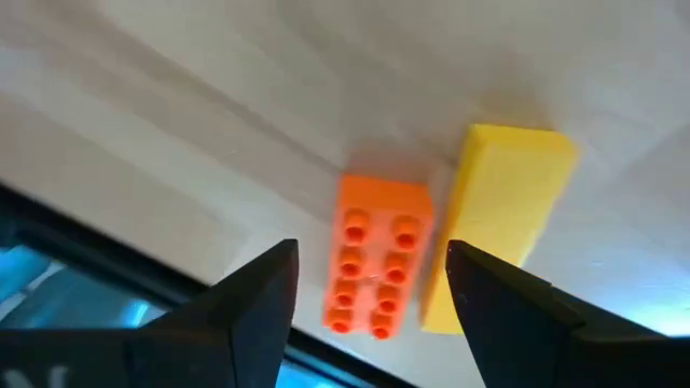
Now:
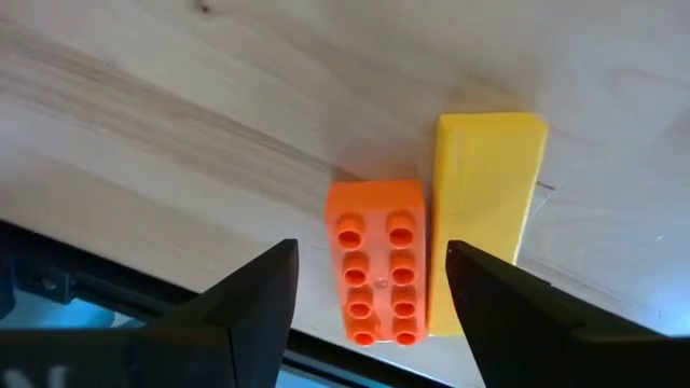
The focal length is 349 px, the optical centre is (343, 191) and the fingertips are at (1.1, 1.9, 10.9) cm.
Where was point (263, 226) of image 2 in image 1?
[242, 206]
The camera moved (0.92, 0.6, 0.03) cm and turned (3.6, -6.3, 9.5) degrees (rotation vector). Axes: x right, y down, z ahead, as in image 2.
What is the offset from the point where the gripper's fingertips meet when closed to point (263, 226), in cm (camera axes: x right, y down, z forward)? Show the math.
In image 1: (242, 206)
Lens distortion: small
Corrected for the turn = (242, 206) rotated by (-3.6, 6.3, -9.5) degrees = (287, 240)
Disparity in x = 287 - 263 = 24 px
Pixels from centre = 287 - 343 = -56 px
Depth = (focal length * move right - pixels from centre * move ahead) / disparity = (349 * 0.92 - (-56) * 0.03) / 24 = (321.08 - (-1.68)) / 24 = 322.76 / 24 = 13.4 cm
Right of the camera = (x - centre x) * depth / focal length = (263 - 343) * 13.4 / 349 = -3.1 cm
Down from the camera = (y - centre y) * depth / focal length = (226 - 191) * 13.4 / 349 = 1.3 cm
Offset = (right, down, depth) - fingertips = (-3.1, 1.3, 13.4) - (1.1, 1.9, 10.9) = (-4.2, -0.6, 2.5) cm
Between the fingers? no
